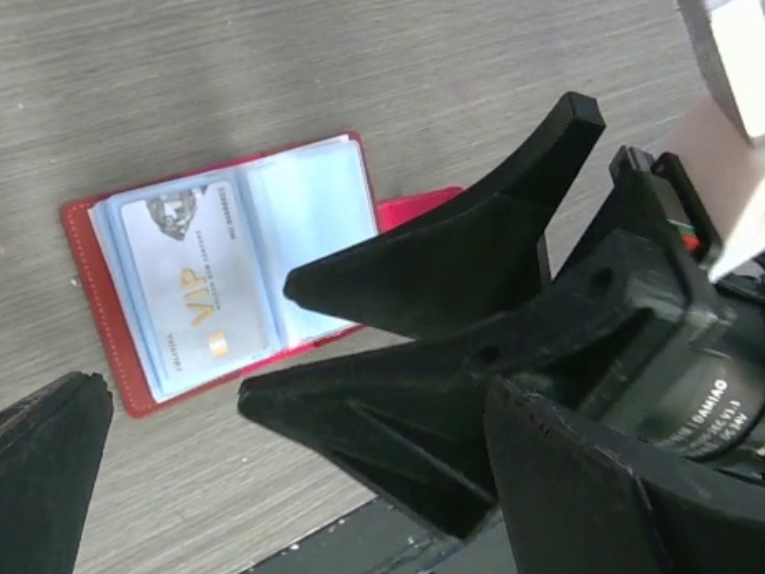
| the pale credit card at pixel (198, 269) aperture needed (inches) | 2.2 |
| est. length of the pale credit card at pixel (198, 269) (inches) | 3.5 |
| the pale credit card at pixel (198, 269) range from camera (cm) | 30.3 |
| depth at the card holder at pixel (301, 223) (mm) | 330 |
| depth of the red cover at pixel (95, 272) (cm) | 29.2 |
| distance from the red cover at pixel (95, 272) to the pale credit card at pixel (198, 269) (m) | 0.046 |
